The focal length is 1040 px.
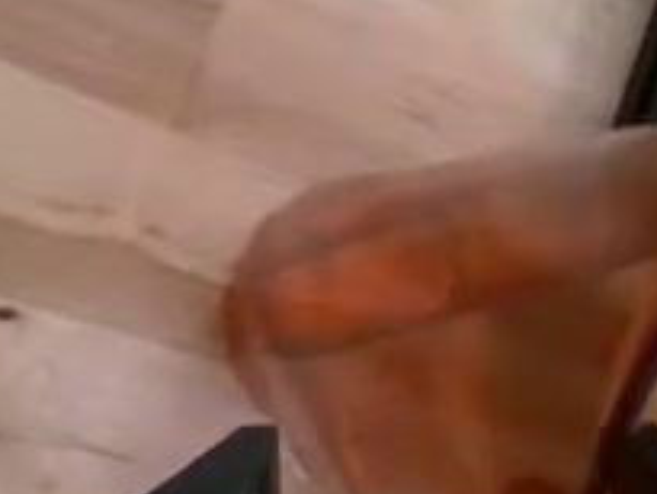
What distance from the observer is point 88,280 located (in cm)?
22.0

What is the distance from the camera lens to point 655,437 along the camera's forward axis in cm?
9.9

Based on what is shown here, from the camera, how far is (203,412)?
0.753 ft

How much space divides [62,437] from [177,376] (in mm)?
27

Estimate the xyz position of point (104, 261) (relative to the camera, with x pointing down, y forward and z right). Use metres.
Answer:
(0.003, 0.221, -0.047)

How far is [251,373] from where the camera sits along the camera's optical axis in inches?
8.61

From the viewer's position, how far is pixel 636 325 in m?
0.104

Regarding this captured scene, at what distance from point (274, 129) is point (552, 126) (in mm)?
70

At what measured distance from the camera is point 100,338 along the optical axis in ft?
0.727

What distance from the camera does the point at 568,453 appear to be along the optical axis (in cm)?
10.7

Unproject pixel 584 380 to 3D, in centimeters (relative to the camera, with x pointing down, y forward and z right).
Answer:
(1.4, 10.8, 2.7)

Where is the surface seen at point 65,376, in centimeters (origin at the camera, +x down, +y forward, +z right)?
(2.8, 22.0, -5.5)

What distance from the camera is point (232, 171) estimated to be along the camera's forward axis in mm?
229

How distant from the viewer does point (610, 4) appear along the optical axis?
0.835 ft
